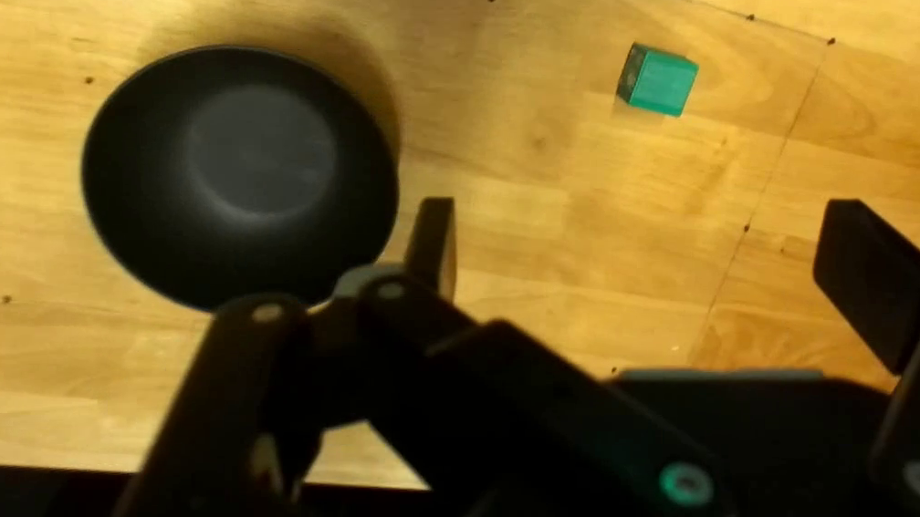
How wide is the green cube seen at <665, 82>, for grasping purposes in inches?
I'd put it at 1.8 in.
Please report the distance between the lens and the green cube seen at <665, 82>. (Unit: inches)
The green cube seen at <665, 82> sits about 17.3 in away.
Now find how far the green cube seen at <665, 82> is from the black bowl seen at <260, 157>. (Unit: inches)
~10.5 in
